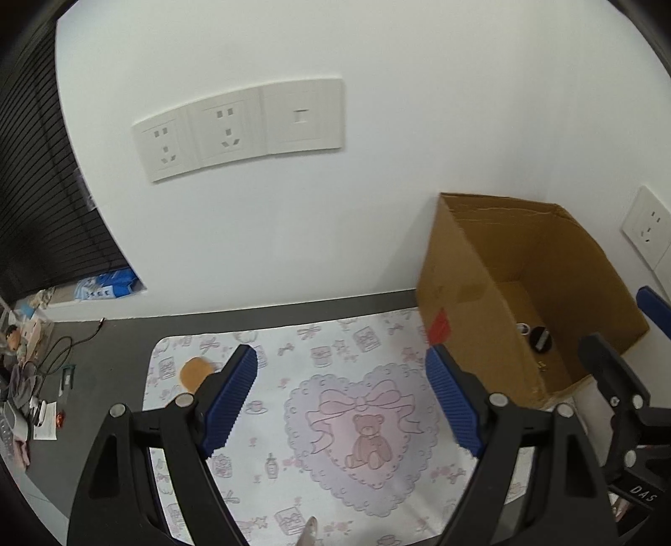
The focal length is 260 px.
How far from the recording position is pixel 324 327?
443 millimetres

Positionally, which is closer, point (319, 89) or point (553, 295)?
point (319, 89)

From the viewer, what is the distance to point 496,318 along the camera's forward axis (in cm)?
21.3

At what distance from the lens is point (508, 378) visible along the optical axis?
191 mm

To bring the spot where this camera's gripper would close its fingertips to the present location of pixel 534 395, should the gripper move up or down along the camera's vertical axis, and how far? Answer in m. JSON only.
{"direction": "down", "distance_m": 0.063}

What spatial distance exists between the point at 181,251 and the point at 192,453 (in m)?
0.376

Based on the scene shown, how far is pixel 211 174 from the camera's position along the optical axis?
0.884ft

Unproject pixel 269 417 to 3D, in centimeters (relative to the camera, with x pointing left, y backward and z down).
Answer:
(10.9, -33.5, 20.9)

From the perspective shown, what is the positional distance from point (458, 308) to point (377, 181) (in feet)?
0.633

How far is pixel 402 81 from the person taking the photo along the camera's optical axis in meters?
0.218

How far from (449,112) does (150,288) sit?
0.562 meters

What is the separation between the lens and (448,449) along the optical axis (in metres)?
0.291

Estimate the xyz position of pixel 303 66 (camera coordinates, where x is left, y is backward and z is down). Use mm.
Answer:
(39, -197, -216)

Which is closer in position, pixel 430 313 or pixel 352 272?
pixel 430 313

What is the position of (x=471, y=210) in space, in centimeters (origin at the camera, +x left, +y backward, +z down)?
(-19.9, -35.1, -10.3)

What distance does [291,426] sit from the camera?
0.326m

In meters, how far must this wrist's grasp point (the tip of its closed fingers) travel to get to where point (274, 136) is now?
0.237

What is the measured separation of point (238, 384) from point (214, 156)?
0.267 m

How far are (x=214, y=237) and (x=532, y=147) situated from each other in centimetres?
50.9

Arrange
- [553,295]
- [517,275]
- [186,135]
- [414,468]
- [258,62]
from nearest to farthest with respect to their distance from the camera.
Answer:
[258,62] → [186,135] → [414,468] → [553,295] → [517,275]

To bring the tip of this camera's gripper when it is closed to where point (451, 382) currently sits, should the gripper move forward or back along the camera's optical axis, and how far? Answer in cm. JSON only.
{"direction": "back", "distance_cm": 4.6}

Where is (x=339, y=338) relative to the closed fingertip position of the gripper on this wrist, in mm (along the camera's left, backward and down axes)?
(4, -298, 68)

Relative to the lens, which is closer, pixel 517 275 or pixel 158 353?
pixel 158 353

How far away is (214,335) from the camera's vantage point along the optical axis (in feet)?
1.405

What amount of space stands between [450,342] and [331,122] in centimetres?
31.7

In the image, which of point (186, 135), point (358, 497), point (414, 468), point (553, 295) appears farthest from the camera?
point (553, 295)

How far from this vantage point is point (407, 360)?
15.60 inches
